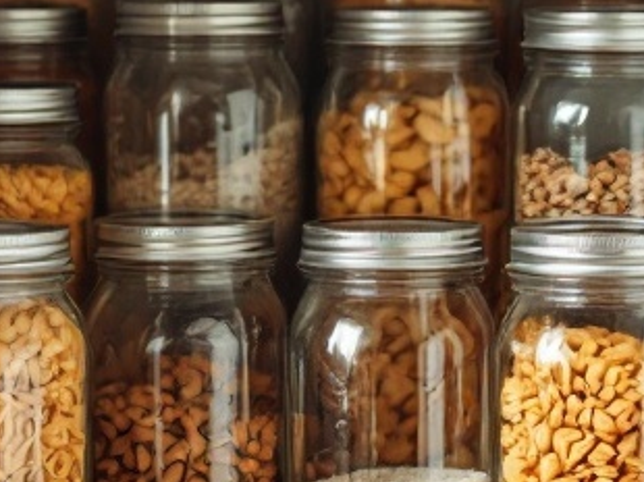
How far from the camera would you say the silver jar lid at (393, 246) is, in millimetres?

1394 millimetres

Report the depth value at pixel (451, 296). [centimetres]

141.5 centimetres

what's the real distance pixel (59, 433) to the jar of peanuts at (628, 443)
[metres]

0.219 metres

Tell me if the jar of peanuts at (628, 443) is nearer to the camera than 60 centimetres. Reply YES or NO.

NO

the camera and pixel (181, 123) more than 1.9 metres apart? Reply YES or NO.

NO

